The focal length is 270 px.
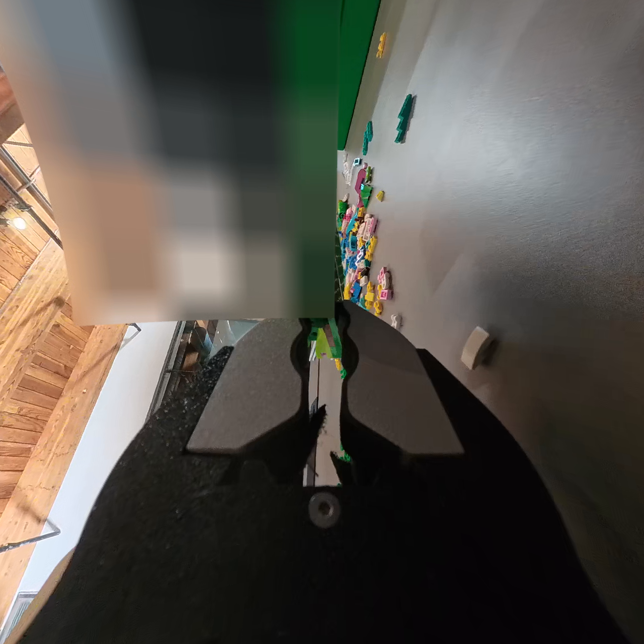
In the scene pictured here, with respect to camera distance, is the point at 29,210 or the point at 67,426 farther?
the point at 67,426

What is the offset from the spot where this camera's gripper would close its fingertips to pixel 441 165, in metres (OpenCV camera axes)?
(0.073, -0.086, 0.021)

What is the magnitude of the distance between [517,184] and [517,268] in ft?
0.11

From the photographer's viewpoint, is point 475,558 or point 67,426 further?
point 67,426

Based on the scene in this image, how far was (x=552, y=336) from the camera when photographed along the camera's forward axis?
8.5 centimetres

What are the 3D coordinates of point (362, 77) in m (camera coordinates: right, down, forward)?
(0.068, -0.406, 0.449)

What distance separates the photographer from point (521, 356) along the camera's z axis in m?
0.10

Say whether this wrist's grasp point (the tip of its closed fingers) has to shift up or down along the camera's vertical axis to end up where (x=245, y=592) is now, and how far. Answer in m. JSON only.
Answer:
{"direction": "down", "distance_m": 0.050}

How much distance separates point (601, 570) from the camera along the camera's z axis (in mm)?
66

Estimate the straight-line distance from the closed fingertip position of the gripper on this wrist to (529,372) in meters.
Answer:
0.09

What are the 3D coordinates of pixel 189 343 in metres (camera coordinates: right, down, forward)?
(-2.069, 0.332, 4.214)

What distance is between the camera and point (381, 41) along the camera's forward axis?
33.2 cm

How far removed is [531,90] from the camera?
4.07 inches

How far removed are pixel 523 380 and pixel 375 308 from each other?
15.6 cm

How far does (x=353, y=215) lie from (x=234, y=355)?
1.107 ft

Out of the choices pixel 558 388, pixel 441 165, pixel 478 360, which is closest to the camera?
pixel 558 388

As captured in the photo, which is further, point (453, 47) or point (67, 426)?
point (67, 426)

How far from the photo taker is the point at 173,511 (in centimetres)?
5.2

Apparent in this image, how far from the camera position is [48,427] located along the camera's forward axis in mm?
3199

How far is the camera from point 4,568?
263.3 cm

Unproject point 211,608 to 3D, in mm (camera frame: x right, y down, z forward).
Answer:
(-16, 41, 39)

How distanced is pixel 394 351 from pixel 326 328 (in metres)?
0.04

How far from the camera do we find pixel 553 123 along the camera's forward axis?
93mm

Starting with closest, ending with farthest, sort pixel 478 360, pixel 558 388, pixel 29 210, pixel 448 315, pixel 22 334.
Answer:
1. pixel 558 388
2. pixel 478 360
3. pixel 448 315
4. pixel 29 210
5. pixel 22 334

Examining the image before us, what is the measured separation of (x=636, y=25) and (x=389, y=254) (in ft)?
0.54

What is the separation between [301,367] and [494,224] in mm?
101

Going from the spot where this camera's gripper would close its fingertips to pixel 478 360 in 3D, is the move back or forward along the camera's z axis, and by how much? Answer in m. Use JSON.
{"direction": "back", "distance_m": 0.032}
